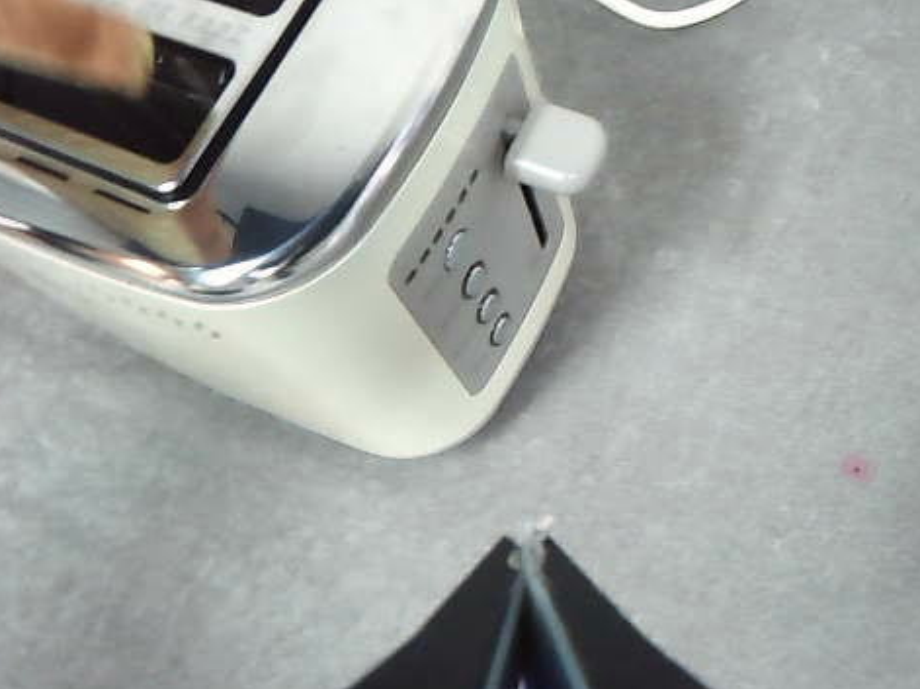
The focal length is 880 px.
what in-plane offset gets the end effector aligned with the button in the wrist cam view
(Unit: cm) right by 0.5, up by 4.0
